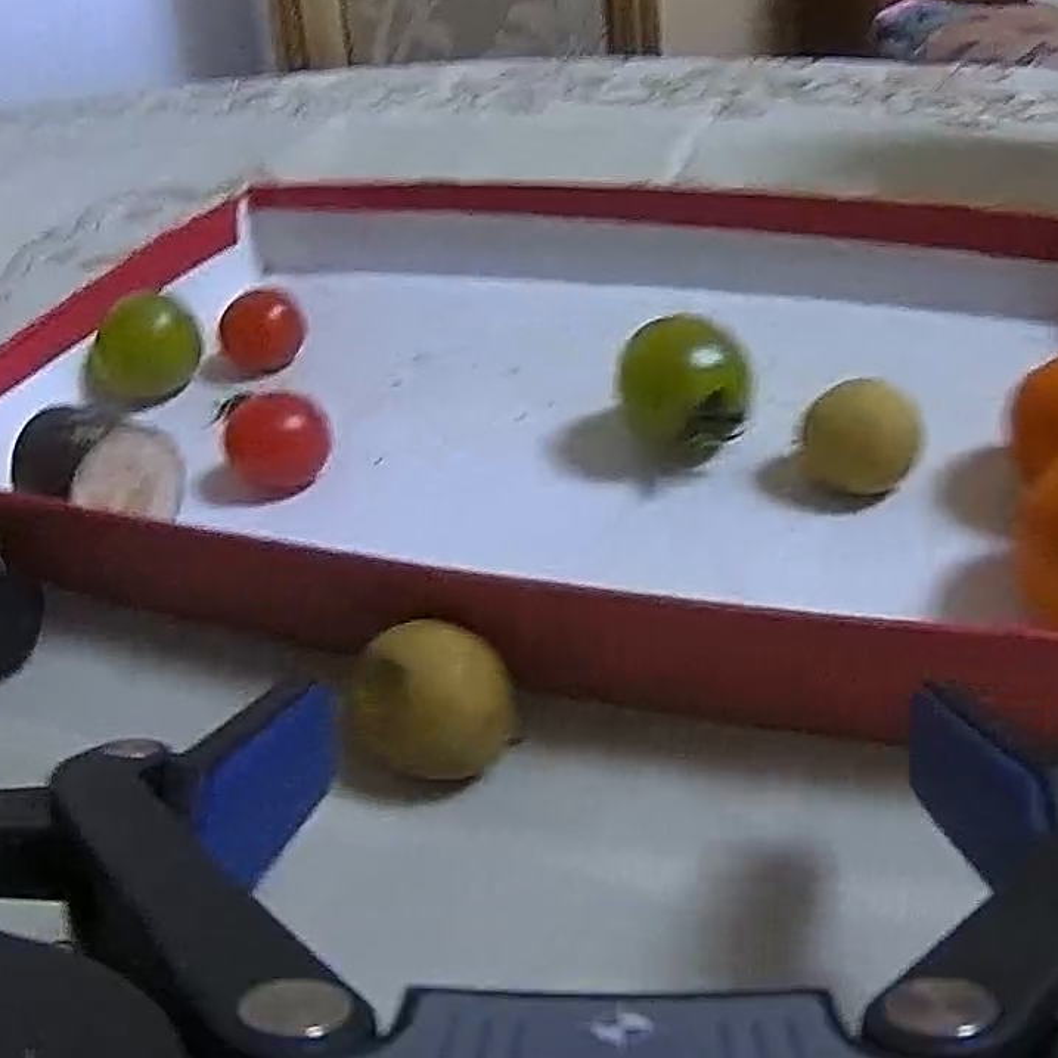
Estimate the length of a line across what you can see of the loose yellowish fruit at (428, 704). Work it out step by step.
Real span ≈ 2.9 cm
Edge pixels: (428, 620), (428, 785)
Span in pixels = 785 - 620 = 165 px
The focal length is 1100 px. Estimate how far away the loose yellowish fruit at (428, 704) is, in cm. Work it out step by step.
Depth = focal length * real span / span in pixels = 1100 * 2.9 / 165 = 19.3 cm
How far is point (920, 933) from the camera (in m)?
0.156
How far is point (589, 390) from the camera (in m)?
0.309
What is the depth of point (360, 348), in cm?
34.3
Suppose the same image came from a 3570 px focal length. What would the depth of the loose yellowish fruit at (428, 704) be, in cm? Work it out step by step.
Depth = focal length * real span / span in pixels = 3570 * 2.9 / 165 = 62.7 cm
